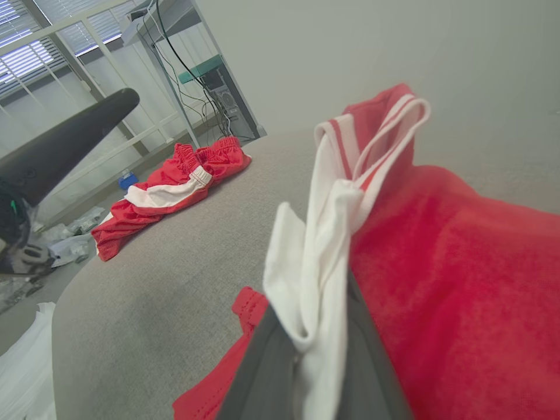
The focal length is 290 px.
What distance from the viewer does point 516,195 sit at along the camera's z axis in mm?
166

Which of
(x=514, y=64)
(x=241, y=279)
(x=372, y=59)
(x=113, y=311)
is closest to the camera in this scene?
(x=241, y=279)

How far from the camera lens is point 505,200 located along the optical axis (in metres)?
0.166

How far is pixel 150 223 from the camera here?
0.438 metres

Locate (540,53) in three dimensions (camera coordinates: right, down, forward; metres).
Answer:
(0.403, -0.246, 0.411)

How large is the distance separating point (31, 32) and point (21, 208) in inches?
112.67

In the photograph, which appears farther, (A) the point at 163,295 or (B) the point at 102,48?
(B) the point at 102,48

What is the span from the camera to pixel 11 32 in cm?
213.0

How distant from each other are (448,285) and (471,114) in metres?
0.562

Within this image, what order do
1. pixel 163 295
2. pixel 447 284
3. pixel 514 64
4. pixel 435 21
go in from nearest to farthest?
pixel 447 284 → pixel 163 295 → pixel 514 64 → pixel 435 21

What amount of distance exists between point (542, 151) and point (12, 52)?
299.8 centimetres

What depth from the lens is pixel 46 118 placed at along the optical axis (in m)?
2.337

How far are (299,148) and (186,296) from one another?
0.258 meters

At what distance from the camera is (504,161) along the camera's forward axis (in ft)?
0.655

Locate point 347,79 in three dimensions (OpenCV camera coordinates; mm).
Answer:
(170, -326, 731)

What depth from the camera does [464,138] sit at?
0.253 m

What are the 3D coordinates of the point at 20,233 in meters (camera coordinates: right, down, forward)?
(-0.125, 0.011, 0.148)

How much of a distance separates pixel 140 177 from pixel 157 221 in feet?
7.613

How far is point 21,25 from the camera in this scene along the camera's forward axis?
215.4cm

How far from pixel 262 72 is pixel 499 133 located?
852mm

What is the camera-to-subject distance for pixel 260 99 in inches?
42.31

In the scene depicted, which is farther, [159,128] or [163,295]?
[159,128]

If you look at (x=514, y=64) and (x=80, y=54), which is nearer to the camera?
(x=514, y=64)
